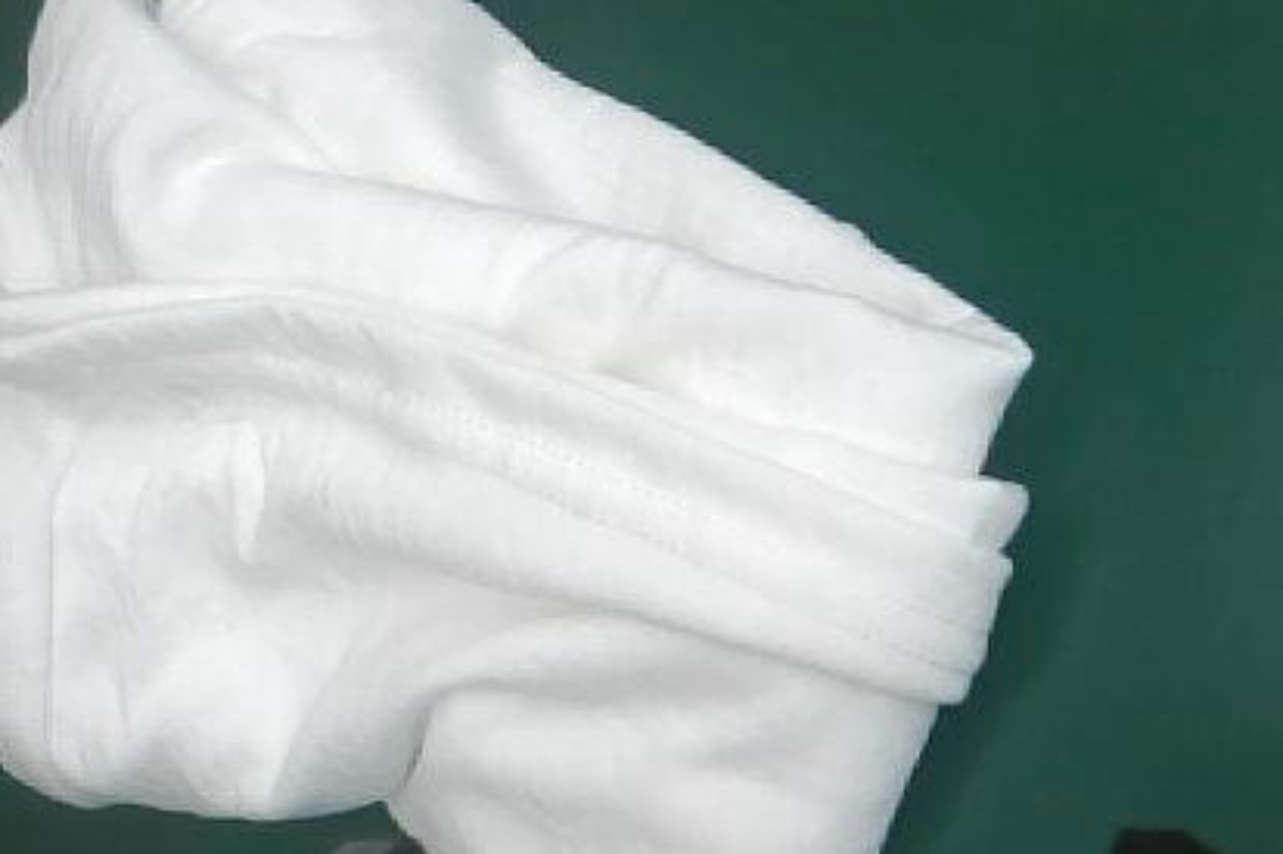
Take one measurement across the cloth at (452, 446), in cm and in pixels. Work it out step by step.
Actual span ≈ 13.5 cm
Edge pixels: (279, 816), (614, 102)
Apparent span = √((614 − 279)² + (816 − 102)²) = 789 px
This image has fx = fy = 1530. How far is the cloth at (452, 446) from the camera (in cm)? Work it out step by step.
Depth = focal length × actual span ÷ apparent span = 1530 × 13.5 ÷ 789 = 26.2 cm
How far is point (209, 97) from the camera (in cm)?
26.4
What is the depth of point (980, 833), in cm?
26.1
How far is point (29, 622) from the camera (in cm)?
27.0
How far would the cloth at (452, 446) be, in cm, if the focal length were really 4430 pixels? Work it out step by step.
Depth = focal length × actual span ÷ apparent span = 4430 × 13.5 ÷ 789 = 75.8 cm
